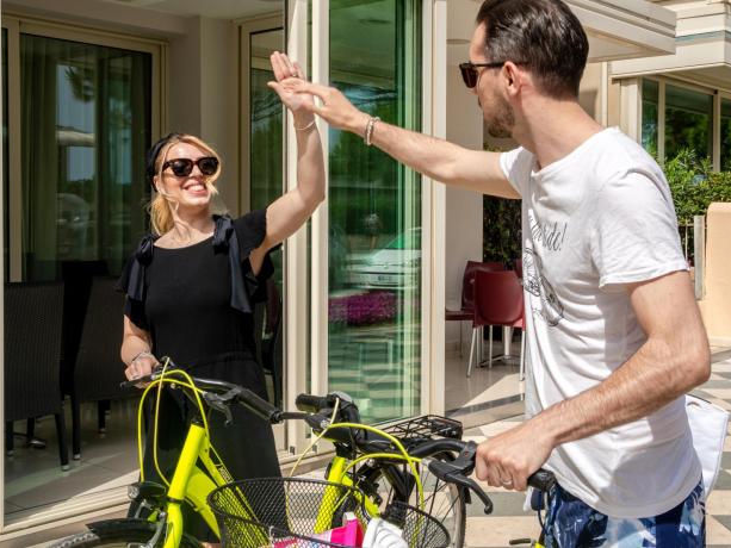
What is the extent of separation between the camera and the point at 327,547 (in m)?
1.64

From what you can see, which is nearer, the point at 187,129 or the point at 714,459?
the point at 714,459

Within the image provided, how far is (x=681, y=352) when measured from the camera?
150 cm

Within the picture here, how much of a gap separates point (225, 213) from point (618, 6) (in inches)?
277

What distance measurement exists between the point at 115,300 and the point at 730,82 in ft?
40.0

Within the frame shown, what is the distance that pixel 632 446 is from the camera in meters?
1.76

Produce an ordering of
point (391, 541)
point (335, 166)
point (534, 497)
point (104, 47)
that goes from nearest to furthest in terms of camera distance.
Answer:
point (391, 541) → point (534, 497) → point (335, 166) → point (104, 47)

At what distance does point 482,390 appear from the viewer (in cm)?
838

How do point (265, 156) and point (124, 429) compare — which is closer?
point (124, 429)

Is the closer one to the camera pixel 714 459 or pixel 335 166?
pixel 714 459

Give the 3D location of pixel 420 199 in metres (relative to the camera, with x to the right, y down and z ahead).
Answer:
(0.36, -0.49, 6.43)

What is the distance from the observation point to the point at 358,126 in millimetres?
2499

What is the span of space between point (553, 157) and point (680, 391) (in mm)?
516

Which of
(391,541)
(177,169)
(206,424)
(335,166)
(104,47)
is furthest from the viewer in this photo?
(104,47)

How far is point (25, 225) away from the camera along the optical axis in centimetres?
842

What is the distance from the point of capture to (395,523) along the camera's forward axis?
192cm

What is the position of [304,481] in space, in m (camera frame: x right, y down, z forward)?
(-0.13, 0.44, 2.05)

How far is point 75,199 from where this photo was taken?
28.8 feet

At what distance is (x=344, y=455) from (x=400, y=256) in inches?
161

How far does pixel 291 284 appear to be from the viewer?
18.4 feet

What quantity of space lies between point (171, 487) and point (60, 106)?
22.7 feet

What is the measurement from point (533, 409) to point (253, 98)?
287 inches

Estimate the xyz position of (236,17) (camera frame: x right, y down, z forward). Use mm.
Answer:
(-1165, -2325, 8852)
